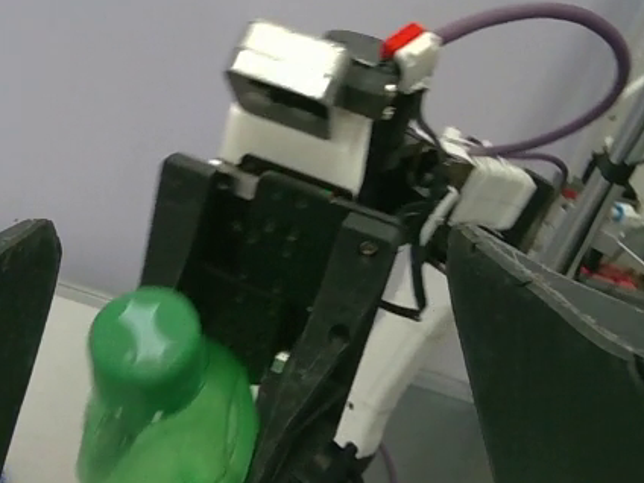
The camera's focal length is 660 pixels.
Once the photo is flipped left to right, which side of the frame holds the green cap at pixel x=145, y=334, right or left?
Right
Suppose a robot drags the green bottle at pixel x=170, y=416 a little to the left. Relative to the image, is that away from the centre or toward the centre?
Away from the centre
